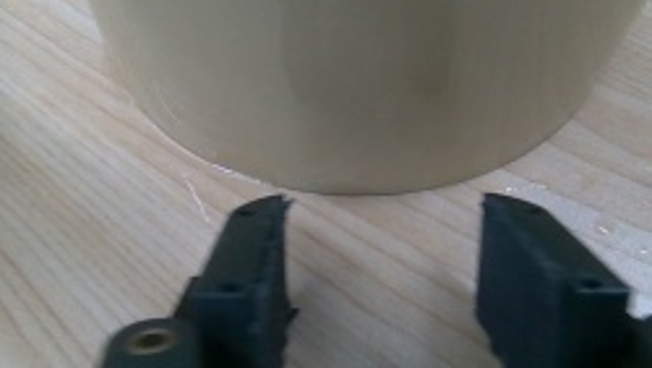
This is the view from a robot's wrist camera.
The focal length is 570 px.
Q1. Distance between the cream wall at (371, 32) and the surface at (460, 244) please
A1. 5.0 cm

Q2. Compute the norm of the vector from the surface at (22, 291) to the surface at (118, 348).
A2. 6.2 cm

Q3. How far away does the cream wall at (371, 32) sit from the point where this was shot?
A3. 8.8 cm

